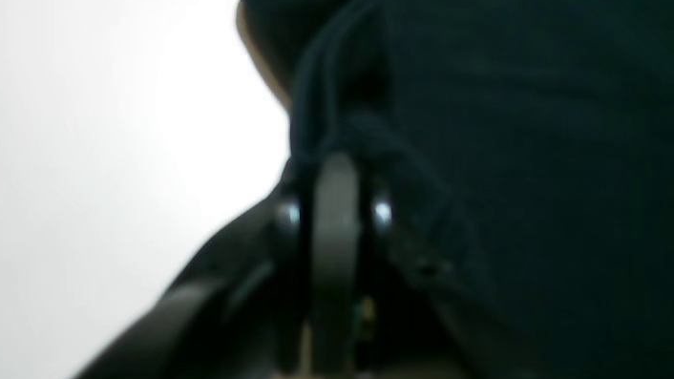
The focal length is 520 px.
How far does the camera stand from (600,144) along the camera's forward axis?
0.659 feet

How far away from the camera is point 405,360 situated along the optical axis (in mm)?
86

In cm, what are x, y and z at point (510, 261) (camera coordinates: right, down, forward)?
(6.1, 2.5, 18.3)

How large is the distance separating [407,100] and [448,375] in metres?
0.135

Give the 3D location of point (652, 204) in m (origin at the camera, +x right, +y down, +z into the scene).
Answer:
(0.119, 0.006, 0.199)

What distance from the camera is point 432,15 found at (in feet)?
0.672

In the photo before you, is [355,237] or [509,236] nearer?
[355,237]

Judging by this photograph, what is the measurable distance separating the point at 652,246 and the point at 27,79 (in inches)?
9.05

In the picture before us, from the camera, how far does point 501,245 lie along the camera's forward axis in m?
0.184

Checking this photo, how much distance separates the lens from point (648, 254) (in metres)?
0.194

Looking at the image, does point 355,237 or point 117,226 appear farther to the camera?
point 117,226

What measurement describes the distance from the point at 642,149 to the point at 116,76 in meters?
0.196

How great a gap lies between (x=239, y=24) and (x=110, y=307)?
0.110 m

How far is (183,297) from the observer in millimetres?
75

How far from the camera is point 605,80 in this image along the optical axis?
0.209 m

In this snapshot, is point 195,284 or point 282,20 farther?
point 282,20

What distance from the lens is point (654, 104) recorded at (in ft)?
0.690

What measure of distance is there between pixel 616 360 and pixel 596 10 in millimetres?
138

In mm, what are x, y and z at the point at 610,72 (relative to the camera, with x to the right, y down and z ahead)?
(108, -46, 211)

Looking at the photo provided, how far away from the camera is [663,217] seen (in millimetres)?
199

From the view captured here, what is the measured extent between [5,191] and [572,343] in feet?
0.639
